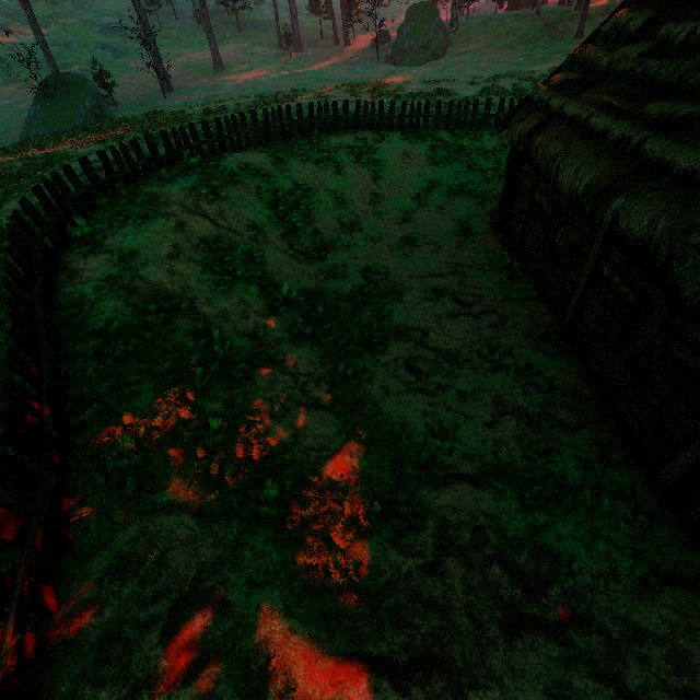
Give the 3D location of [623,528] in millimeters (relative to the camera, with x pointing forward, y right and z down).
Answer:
(5367, 4202, 2742)

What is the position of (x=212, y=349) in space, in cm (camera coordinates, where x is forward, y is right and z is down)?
(749, -294, -1)

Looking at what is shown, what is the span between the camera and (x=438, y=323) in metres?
9.37

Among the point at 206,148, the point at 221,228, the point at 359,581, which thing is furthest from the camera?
the point at 206,148

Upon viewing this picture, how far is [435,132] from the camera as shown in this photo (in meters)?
18.3

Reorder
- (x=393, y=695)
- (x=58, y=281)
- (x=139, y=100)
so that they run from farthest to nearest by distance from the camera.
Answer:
(x=139, y=100) → (x=58, y=281) → (x=393, y=695)

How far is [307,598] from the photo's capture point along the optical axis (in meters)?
4.36

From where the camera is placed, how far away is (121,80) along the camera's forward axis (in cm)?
4381

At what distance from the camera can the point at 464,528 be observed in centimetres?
563

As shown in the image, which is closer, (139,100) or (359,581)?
(359,581)

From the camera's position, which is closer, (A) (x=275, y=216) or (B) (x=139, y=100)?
(A) (x=275, y=216)

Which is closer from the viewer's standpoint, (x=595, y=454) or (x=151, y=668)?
(x=151, y=668)

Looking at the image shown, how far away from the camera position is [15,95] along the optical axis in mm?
40562

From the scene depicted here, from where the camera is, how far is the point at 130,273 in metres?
8.04

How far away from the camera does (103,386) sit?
597 centimetres

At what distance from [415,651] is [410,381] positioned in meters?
4.82

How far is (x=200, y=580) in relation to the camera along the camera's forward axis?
14.1ft

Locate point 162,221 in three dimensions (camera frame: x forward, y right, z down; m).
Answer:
(9.53, -5.11, -3.50)

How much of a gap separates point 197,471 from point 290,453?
1464 millimetres

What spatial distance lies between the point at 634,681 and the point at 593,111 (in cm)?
983

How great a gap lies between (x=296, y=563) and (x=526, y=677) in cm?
307

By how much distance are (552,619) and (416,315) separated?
683 cm

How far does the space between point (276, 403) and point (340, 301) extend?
444 cm
